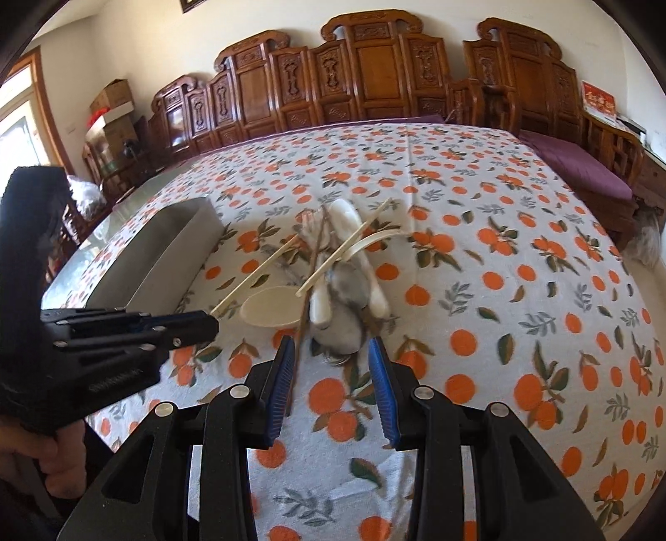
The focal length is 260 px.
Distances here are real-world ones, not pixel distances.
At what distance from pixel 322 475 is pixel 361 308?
4.92 inches

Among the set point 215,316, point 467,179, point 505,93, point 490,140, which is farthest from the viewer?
point 505,93

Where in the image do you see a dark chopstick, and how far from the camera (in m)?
(306, 299), 0.188 m

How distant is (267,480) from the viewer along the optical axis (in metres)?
0.121

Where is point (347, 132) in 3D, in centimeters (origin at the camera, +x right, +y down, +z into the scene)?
(4.0, -38.0, 57.7)

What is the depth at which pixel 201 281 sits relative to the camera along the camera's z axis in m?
0.266

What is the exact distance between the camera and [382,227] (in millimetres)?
269

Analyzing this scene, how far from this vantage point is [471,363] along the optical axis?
0.150 metres

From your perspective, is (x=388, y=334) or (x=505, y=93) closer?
(x=388, y=334)

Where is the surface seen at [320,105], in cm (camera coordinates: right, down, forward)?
(-5.9, -92.3, 112.5)

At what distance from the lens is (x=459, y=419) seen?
0.061 meters

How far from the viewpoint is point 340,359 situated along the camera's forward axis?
17.4cm

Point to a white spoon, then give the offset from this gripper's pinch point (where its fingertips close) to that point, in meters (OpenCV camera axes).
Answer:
[270,307], offset (-0.048, -0.016, 0.065)

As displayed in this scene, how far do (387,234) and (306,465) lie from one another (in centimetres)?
19.9

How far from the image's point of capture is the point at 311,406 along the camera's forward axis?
0.153 meters

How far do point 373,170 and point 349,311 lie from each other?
0.280m

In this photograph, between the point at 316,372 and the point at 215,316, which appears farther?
the point at 215,316

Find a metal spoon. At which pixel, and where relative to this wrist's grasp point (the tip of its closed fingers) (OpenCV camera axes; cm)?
[345, 324], offset (0.9, -0.6, 5.0)

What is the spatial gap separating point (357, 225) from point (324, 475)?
21.9 centimetres

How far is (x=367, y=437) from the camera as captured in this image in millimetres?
133
